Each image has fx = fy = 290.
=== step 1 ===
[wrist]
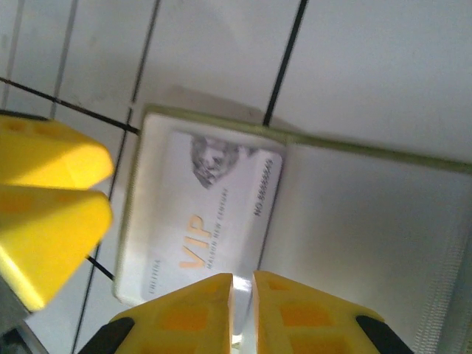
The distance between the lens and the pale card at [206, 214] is 13.2 cm.
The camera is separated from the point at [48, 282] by 9.4 cm.
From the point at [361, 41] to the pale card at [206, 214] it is 9.8 cm.
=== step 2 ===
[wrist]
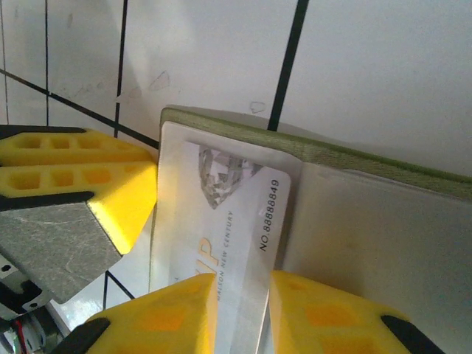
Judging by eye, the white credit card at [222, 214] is 11.0 cm from the camera.
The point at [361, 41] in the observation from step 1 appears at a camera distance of 11.8 cm.
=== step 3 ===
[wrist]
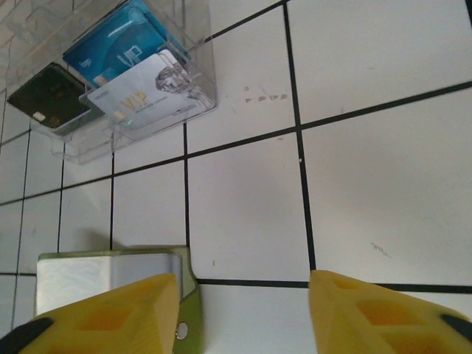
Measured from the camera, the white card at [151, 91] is 22.4 cm away.
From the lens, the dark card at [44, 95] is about 25.6 cm away.
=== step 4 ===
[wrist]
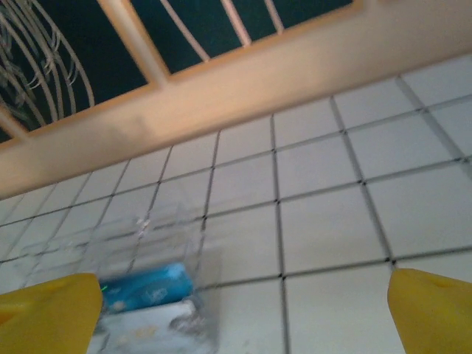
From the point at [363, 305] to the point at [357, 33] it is 38.8 cm.
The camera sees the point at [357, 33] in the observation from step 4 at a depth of 43.6 cm.
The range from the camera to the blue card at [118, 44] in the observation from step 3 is 20.4 cm.
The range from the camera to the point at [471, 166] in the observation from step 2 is 6.8 cm.
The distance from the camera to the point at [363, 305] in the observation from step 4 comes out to 24.1 cm.
